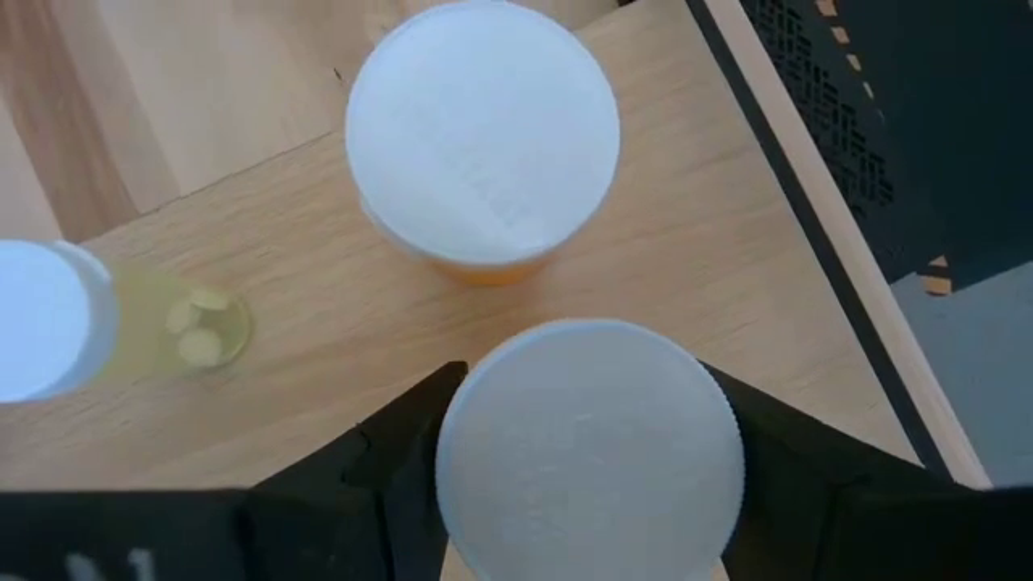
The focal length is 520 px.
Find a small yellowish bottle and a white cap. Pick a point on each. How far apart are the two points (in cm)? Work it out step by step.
Small yellowish bottle: at (105, 323), depth ≈ 8.9 cm
White cap: at (58, 305), depth ≈ 8.7 cm
Difference across the image ≈ 0.6 cm
Depth difference = 8.9 - 8.7 = 0.2 cm
Distance = √(difference across the image² + depth difference²) = √(0.6² + 0.2²) = 0.6 cm
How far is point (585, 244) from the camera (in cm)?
16.0
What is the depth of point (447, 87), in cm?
9.2
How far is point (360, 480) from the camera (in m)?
0.060
